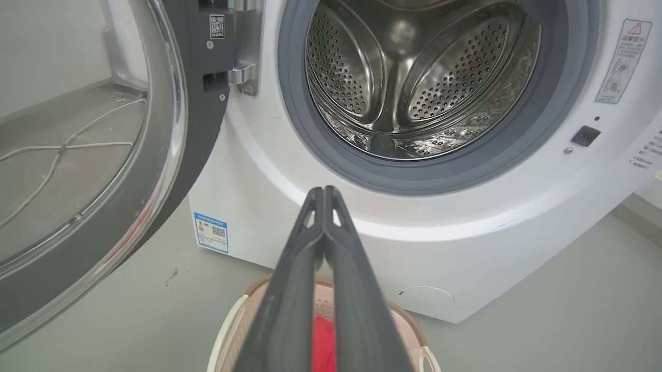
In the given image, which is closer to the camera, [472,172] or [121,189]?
[121,189]

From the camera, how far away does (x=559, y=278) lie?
2.501ft

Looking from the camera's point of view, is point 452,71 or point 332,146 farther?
point 452,71

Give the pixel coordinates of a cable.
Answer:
(62, 148)

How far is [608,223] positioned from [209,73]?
1.550 meters

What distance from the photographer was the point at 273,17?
10.90 inches

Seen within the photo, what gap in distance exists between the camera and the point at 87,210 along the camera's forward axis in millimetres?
217

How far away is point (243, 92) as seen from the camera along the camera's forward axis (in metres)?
0.336

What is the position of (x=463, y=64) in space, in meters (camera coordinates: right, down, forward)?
(0.325, -0.280, 0.610)

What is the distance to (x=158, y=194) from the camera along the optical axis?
0.181 m

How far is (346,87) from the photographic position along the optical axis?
0.684 m

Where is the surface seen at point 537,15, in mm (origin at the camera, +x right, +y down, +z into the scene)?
(230, -183, 270)

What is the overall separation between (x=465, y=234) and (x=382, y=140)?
1.192 feet

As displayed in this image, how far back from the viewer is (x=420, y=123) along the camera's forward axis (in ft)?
2.315

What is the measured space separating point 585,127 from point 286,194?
0.395m

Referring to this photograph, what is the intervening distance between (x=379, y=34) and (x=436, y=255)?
49.4cm

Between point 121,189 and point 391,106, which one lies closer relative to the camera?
point 121,189

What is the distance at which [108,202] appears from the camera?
0.215 meters
